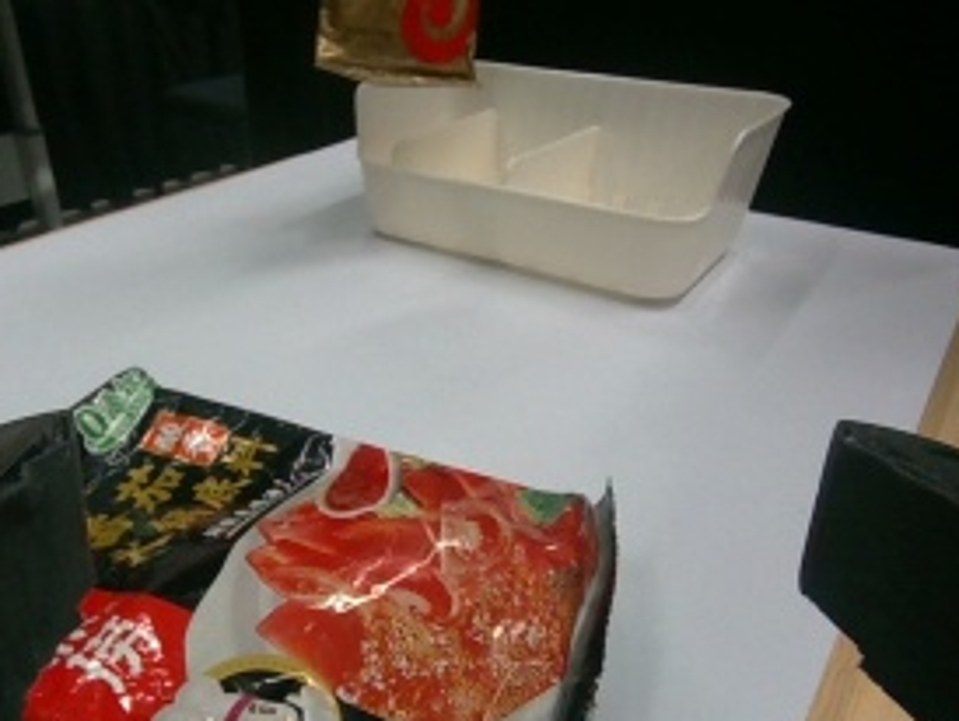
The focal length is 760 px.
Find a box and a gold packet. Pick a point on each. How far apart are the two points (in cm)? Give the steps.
Box: pixel (572, 176), depth ≈ 50.6 cm
Gold packet: pixel (397, 43), depth ≈ 41.1 cm
Difference across the image ≈ 12.7 cm
Depth difference = 50.6 − 41.1 = 9.5 cm
Distance = √(difference across the image² + depth difference²) = √(12.7² + 9.5²) = 15.9 cm
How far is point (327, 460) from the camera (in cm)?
26.6
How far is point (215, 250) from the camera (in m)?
0.496
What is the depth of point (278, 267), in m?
0.470
